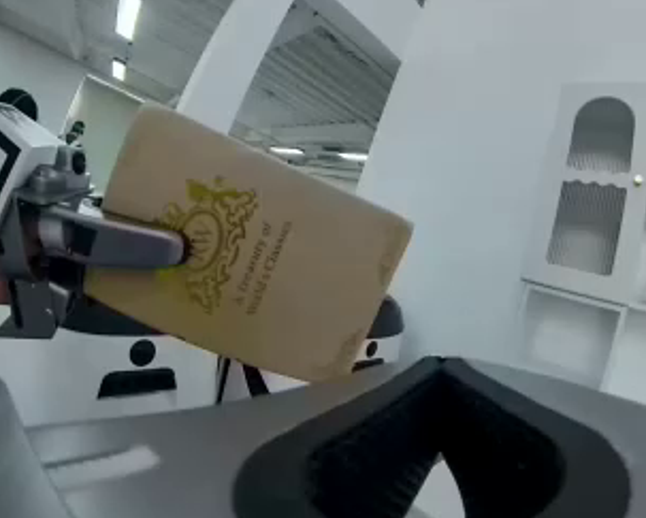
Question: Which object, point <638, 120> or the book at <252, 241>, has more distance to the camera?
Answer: point <638, 120>

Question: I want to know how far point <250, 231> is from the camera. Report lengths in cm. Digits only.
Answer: 22.8

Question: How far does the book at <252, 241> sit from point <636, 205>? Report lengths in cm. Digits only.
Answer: 83.7

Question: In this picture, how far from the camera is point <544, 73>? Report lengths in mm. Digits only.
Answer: 928

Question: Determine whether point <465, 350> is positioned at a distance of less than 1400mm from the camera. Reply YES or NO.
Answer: YES

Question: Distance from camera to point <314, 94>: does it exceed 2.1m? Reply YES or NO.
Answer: YES

